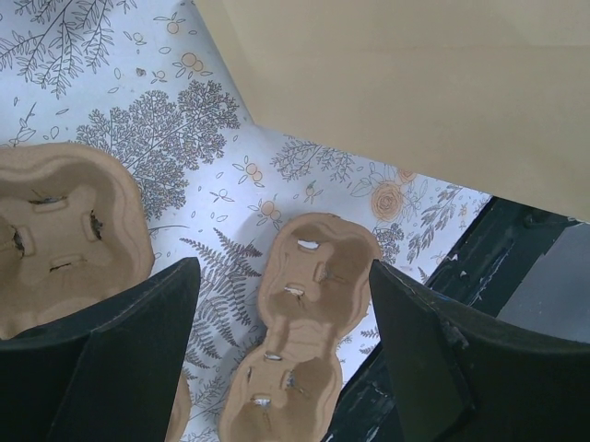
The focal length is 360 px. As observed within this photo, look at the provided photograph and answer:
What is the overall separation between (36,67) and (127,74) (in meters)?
0.056

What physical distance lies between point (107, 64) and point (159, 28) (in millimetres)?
46

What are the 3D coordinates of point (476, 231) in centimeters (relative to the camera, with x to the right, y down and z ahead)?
(22.4, 0.9, 42.8)

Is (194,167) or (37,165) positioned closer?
(37,165)

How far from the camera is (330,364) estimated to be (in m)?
0.316

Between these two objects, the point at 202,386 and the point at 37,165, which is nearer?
the point at 37,165

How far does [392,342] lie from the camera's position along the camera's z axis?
119 mm

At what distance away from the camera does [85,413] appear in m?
0.069

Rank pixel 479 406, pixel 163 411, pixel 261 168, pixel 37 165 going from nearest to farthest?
pixel 479 406 → pixel 163 411 → pixel 37 165 → pixel 261 168

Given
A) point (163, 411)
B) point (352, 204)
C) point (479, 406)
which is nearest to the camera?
point (479, 406)

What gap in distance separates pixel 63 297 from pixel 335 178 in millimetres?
235

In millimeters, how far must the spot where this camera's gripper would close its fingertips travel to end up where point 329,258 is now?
201

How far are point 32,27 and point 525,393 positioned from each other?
0.311 m

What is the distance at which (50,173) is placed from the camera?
20.1cm

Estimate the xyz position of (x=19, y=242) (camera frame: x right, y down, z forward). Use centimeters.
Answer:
(-17.0, 1.2, 22.6)

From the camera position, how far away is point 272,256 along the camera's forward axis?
276 mm

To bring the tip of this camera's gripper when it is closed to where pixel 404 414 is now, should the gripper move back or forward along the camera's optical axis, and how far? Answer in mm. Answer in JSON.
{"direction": "back", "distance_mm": 42}

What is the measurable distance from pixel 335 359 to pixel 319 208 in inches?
5.33

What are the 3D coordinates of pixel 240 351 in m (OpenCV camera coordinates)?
(-0.043, 0.115, 0.326)

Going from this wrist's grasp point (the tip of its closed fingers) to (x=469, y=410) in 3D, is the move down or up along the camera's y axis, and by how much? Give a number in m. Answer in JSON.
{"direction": "down", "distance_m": 0.018}

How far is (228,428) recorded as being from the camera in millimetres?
283

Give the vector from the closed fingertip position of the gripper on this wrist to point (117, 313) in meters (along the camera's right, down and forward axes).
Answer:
(-0.040, 0.004, -0.062)

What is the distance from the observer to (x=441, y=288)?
1.380 feet

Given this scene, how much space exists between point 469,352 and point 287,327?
0.236 metres

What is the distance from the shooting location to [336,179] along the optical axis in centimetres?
34.0

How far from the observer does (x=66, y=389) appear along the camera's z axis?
62 millimetres

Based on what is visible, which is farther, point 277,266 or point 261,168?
point 261,168
